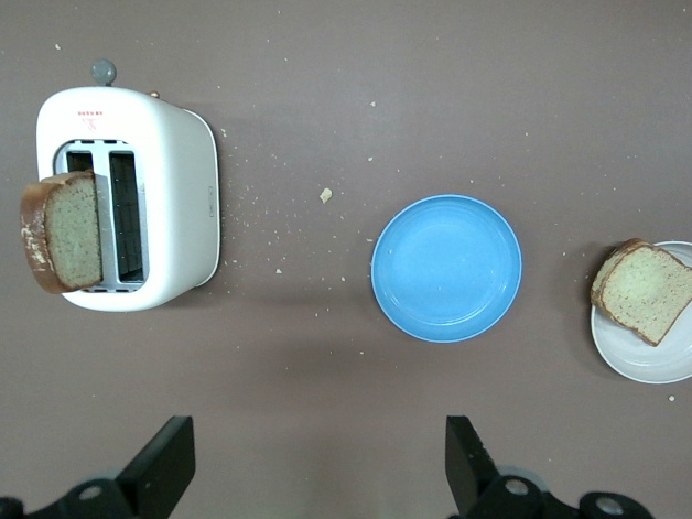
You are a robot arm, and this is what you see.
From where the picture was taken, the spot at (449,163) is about 562 mm away.
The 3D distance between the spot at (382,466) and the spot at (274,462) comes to 161 mm.
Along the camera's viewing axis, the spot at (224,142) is 561 mm out.
